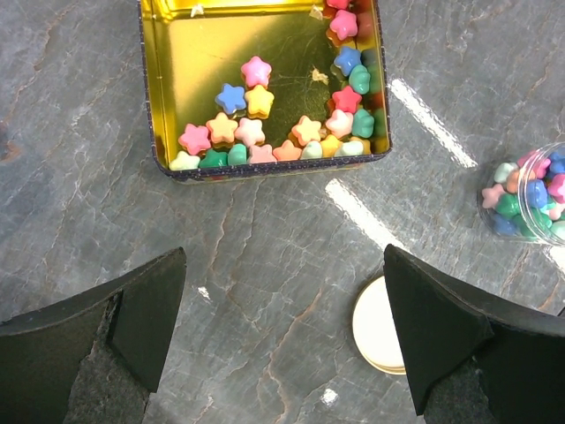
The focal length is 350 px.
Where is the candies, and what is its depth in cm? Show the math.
Location: (257, 71)
Opposite edges: (255, 56), (257, 85)
Apparent span = √((257 - 255)² + (85 - 56)²) = 29 px
Real span ≈ 2.4 cm
Distance = focal length · real span / apparent span = 350 · 2.4 / 29 = 29.0 cm
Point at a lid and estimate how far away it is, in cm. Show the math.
Location: (376, 327)
Opposite edges: (364, 288), (384, 372)
Apparent span = √((384 - 364)² + (372 - 288)²) = 86 px
Real span ≈ 7.2 cm
Distance = focal length · real span / apparent span = 350 · 7.2 / 86 = 29.3 cm
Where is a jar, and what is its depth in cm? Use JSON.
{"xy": [499, 221], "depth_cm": 30.3}
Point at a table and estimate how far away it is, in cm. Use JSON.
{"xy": [265, 257], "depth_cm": 28.8}
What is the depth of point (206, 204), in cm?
28.3
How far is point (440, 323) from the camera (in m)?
0.093
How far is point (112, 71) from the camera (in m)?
0.277
